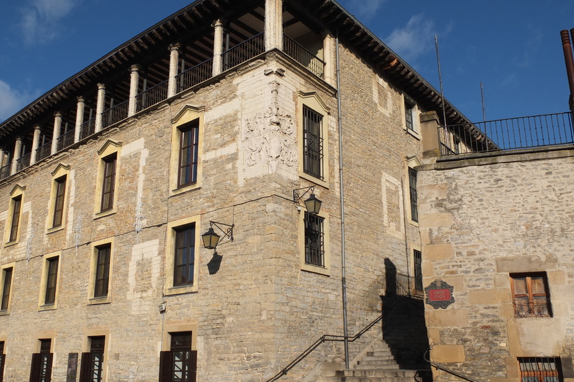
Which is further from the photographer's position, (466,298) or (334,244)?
(334,244)

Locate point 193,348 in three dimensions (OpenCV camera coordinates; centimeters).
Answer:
(-208, 350, 1276)

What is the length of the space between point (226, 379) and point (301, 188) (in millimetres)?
4439

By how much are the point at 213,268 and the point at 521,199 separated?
6547 millimetres

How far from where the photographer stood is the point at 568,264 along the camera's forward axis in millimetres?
9969

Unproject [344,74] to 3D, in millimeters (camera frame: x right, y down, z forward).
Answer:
(1582, -3202, 15886)

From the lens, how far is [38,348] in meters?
17.7

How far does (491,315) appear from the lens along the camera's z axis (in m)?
10.1

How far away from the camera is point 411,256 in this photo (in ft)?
56.1

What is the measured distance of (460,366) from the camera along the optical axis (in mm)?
10121

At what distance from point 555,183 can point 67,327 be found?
13414 mm

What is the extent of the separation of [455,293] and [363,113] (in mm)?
7165

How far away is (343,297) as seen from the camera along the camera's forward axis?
13531 millimetres

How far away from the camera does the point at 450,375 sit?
33.3 feet

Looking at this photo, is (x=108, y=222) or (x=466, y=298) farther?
(x=108, y=222)

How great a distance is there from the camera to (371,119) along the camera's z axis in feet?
54.6

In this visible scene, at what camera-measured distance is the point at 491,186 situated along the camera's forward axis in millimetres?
10832

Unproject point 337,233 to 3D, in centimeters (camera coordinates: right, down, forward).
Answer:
(120, 102, 1389)

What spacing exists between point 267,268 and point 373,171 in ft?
17.9

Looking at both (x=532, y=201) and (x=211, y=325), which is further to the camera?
(x=211, y=325)

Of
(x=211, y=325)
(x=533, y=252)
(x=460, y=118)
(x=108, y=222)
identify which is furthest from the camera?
(x=460, y=118)

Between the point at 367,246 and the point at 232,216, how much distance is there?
3950 mm

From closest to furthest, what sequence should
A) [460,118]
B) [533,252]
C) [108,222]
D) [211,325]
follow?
[533,252], [211,325], [108,222], [460,118]
